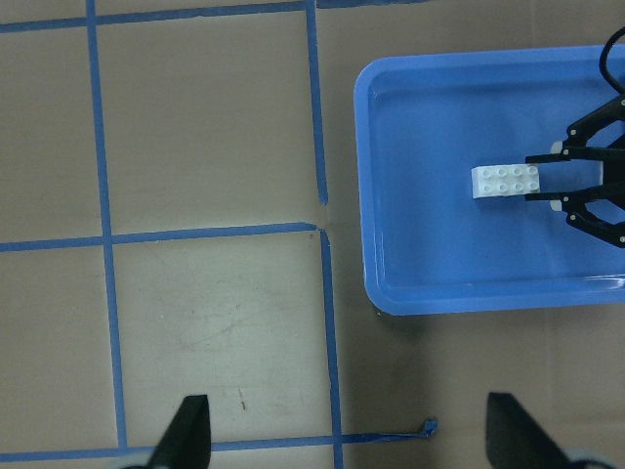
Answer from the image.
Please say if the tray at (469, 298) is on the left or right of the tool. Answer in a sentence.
With the gripper as reference, the tray at (469, 298) sits to the right.
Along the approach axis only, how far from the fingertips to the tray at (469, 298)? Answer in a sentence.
To be level with the tray at (469, 298), the gripper must still advance 12.1 in.
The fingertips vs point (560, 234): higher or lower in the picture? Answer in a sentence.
The fingertips are lower in the picture.
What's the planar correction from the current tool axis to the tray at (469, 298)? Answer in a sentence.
To center the tray at (469, 298) on the tool axis, the gripper moves 5.8 in to the right and 1.6 in down.
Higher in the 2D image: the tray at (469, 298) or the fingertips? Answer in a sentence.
In the 2D image, the tray at (469, 298) appears higher than the fingertips.
